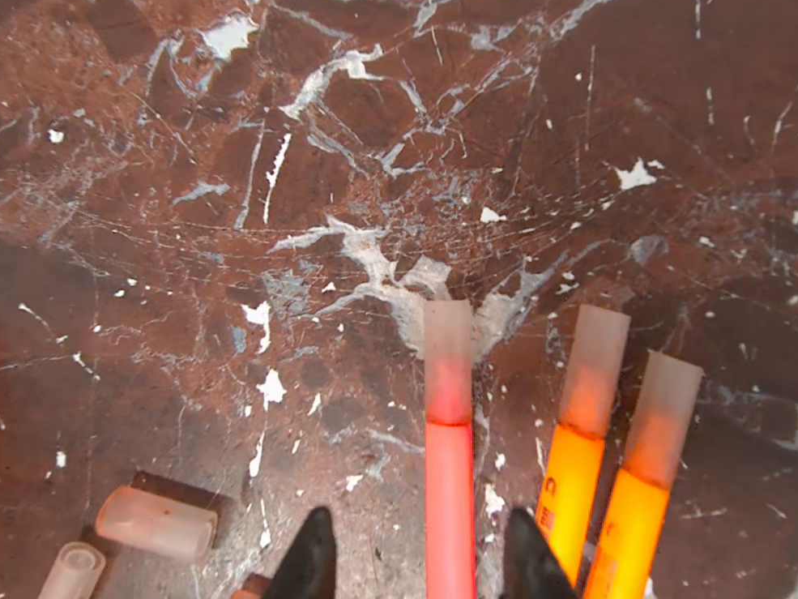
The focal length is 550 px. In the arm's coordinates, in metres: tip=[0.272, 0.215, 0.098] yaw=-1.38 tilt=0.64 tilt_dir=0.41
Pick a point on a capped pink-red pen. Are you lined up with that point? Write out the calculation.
Capped pink-red pen: at (449, 531)
Spot straight below the gripper: (445, 436)
Gap right in the picture: about 0.000 m
Gap up in the picture: about -0.025 m
Picture right, in the arm's axes = (cos(yaw), sin(yaw)) = (cos(-1.38), sin(-1.38)) = (0.190, -0.982)
Picture up, in the arm's axes = (-sin(yaw), cos(yaw)) = (0.982, 0.190)
Move = gap right * picture right + gap up * picture up = 0.000 * (0.190, -0.982) + (-0.025) * (0.982, 0.190) = (-0.025, -0.005) m
Target = tip + move = (0.272, 0.215) + (-0.025, -0.005) = (0.247, 0.210) m
Distance to move = sqrt((-0.025)^2 + (-0.005)^2) = 0.025 m
Lined up (within 0.02 m)? 0.025 >= 0.02, so no
